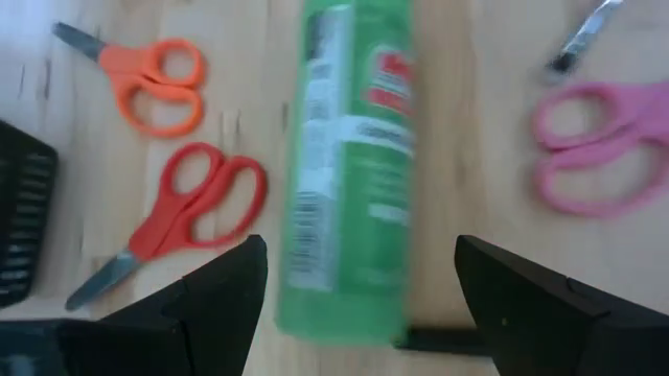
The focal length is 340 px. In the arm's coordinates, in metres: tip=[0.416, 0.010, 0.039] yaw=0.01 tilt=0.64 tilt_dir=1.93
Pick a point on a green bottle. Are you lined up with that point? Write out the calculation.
Green bottle: pixel (345, 244)
Spot straight below the gripper: (368, 250)
Gap right in the picture ~ -0.007 m
Gap up in the picture ~ 0.002 m
Picture right, in the arm's axes = (cos(yaw), sin(yaw)) = (cos(0.01), sin(0.01)) = (1.000, 0.010)
Picture up, in the arm's axes = (-sin(yaw), cos(yaw)) = (-0.010, 1.000)
Move = gap right * picture right + gap up * picture up = -0.007 * (1.000, 0.010) + 0.002 * (-0.010, 1.000) = (-0.007, 0.002) m
Goal = tip + move = (0.416, 0.010) + (-0.007, 0.002) = (0.409, 0.012) m
Length of the move = sqrt((-0.007)**2 + 0.002**2) = 0.007 m
Lined up (within 0.02 m)? 0.007 < 0.02, so yes
